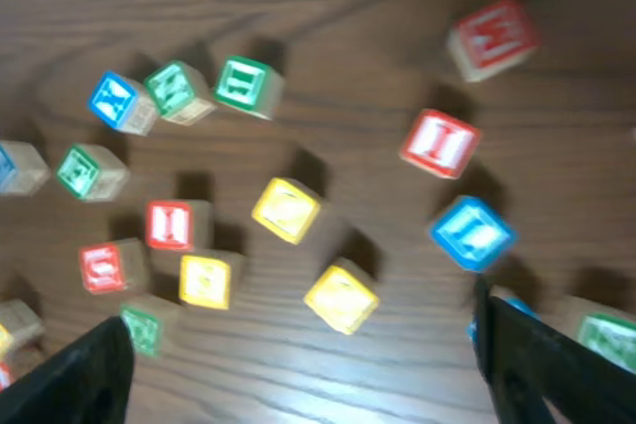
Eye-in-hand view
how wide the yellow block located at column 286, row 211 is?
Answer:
Approx. 3.5 cm
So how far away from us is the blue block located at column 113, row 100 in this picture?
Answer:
Approx. 28.1 cm
